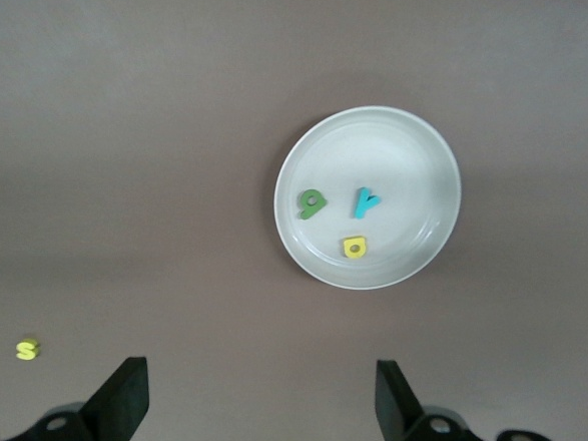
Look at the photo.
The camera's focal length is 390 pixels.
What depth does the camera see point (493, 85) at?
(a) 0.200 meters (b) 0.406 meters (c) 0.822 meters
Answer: b
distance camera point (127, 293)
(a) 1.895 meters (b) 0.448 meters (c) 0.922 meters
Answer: b
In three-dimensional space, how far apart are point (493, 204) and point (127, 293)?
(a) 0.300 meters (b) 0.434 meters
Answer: b
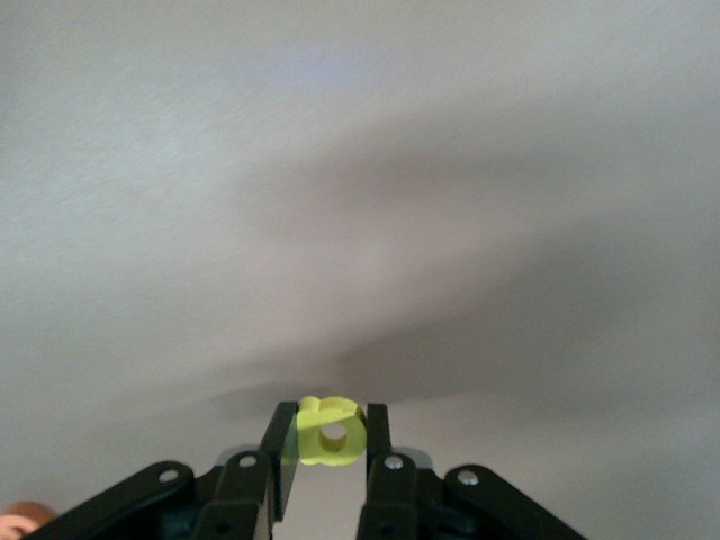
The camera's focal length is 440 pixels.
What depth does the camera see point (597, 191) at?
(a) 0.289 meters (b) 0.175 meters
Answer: b
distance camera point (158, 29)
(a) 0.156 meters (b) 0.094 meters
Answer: a
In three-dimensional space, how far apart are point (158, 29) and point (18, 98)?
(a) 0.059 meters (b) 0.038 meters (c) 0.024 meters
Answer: a
